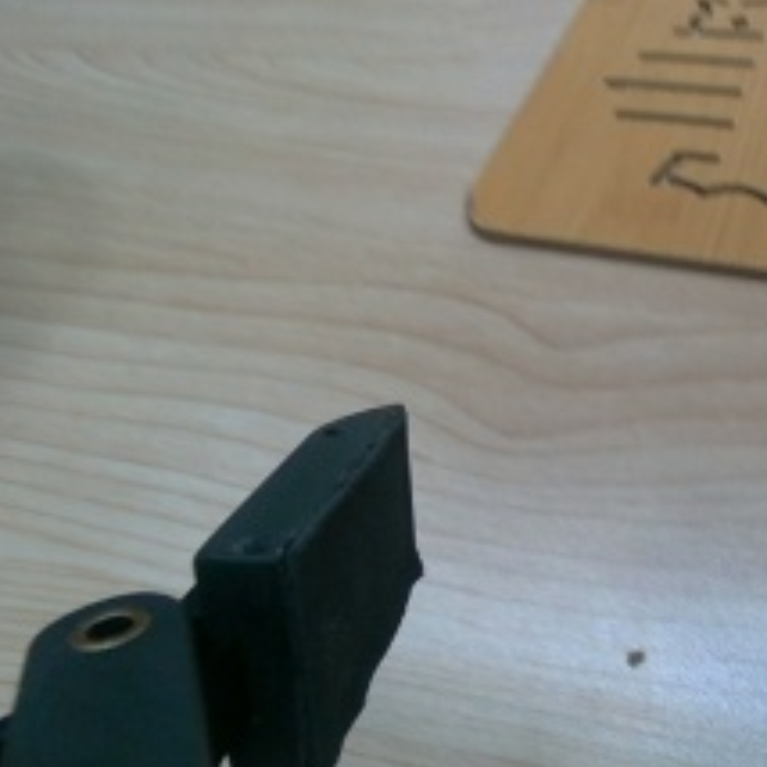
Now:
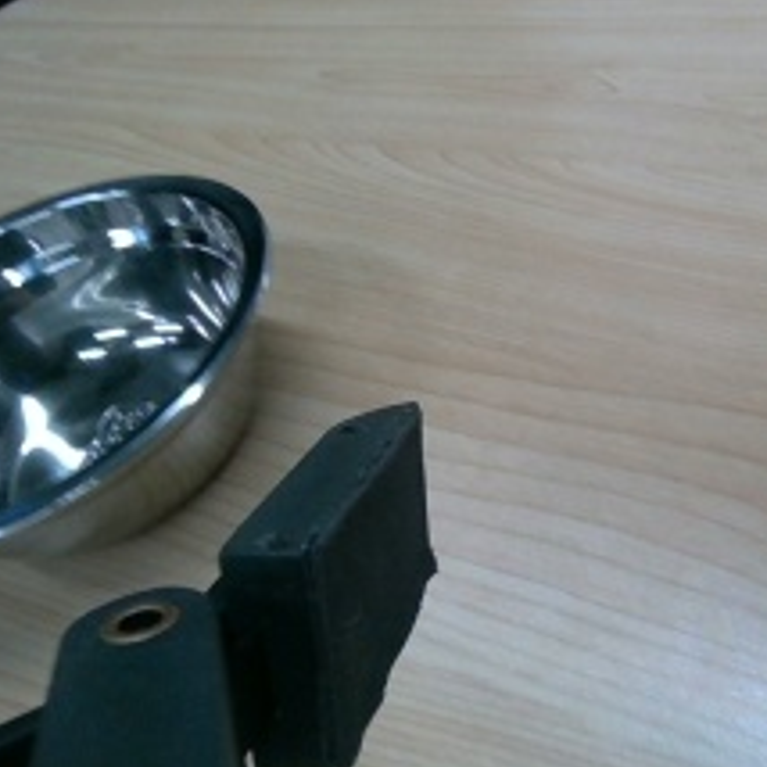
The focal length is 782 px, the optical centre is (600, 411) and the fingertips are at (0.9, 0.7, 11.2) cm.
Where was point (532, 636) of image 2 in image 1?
[154, 521]
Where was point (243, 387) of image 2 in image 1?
out of view
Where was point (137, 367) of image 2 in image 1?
out of view
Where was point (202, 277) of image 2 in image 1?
out of view
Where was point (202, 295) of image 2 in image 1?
out of view
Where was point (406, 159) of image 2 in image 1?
[104, 63]
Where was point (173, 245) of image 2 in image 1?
out of view
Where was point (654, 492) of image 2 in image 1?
[303, 372]
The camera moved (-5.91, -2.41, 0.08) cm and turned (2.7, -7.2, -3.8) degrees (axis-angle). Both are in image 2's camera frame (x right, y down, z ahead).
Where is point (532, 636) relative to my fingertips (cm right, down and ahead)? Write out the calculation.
Match in image 1: (154, 521)
Lens distortion: small
With the camera's turn undone = (154, 521) rotated by (-2.7, 7.2, 3.8) degrees = (267, 526)
Shift in x = 267 − 532 = -265 px
Pixels from centre = 267 − 600 = -333 px
Depth = (focal length × move right − pixels from centre × move ahead) ÷ shift = (782 × (-5.91) − (-333) × 0.08) ÷ (-265) = (-4621.62 − (-26.64)) ÷ (-265) = -4594.98 ÷ (-265) = 17.3 cm
Right of the camera = (x − centre x) × depth ÷ focal length = (532 − 600) × 17.3 ÷ 782 = -1.5 cm
Down from the camera = (y − centre y) × depth ÷ focal length = (636 − 411) × 17.3 ÷ 782 = 5.0 cm
Offset = (right, down, depth) − fingertips = (-1.5, 5.0, 17.3) − (0.9, 0.7, 11.2) = (-2.4, 4.3, 6.1) cm
Is that point where the fingertips would close? no
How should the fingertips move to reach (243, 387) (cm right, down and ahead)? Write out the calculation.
Match in image 1: out of view, so can't triangulate
Depth ≈ 21.2 cm
Right of the camera = (x − centre x) × depth ÷ focal length = (243 − 600) × 21.2 ÷ 782 = -9.7 cm
Down from the camera = (y − centre y) × depth ÷ focal length = (387 − 411) × 21.2 ÷ 782 = -0.7 cm
Offset = (right, down, depth) − fingertips = (-9.7, -0.7, 21.2) − (0.9, 0.7, 11.2) = (-10.6, -1.4, 10.0) cm
Is that point where the fingertips would close? no
